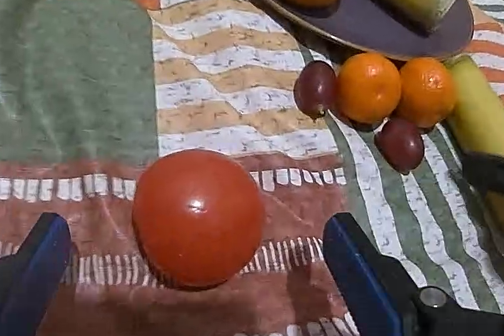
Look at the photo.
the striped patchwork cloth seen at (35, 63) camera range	16.7 cm
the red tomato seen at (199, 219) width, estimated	4.4 cm
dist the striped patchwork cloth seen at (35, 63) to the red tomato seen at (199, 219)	10.9 cm
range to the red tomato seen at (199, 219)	11.2 cm
